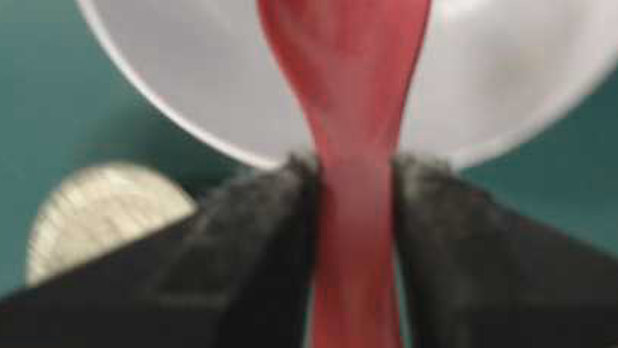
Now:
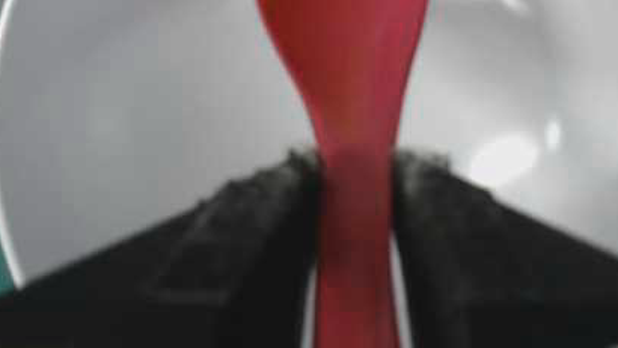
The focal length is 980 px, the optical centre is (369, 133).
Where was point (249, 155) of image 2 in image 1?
out of view
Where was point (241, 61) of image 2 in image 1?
out of view
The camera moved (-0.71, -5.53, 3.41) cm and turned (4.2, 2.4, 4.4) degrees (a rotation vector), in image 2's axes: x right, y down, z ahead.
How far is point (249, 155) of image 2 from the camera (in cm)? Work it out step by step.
In image 1: out of view, so can't triangulate
Depth by eye ≈ 24.4 cm
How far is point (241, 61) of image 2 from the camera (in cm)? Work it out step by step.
In image 1: out of view, so can't triangulate
Depth by eye ≈ 24.2 cm
